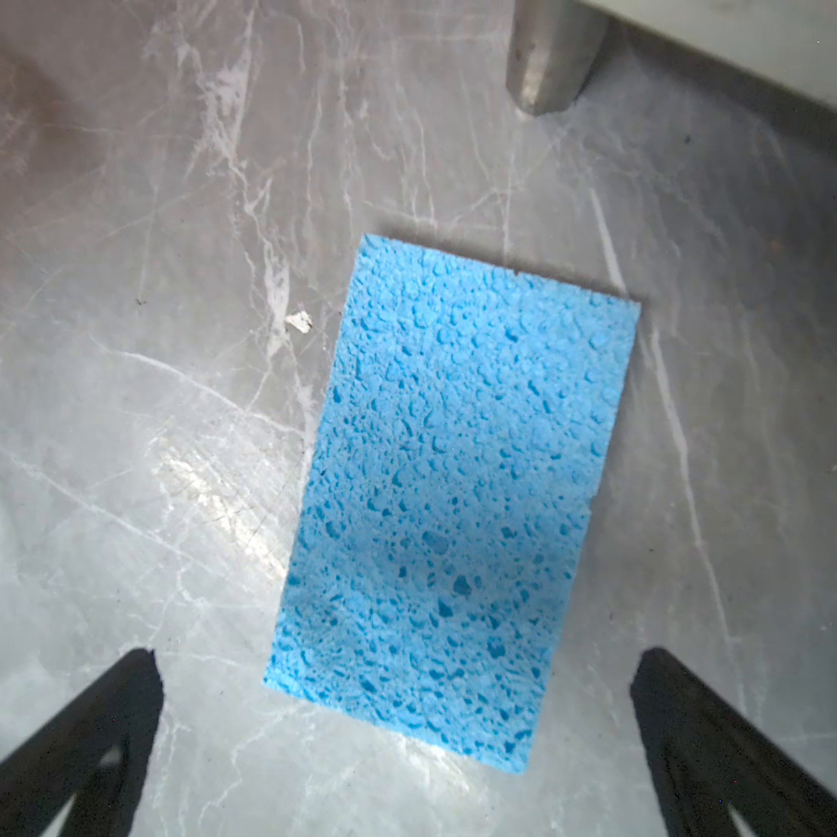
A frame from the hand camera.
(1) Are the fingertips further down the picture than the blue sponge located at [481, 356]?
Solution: yes
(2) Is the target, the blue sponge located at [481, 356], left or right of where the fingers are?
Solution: right
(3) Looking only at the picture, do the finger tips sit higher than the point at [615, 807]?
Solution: yes
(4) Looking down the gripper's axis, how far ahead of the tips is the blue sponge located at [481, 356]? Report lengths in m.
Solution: 0.053 metres
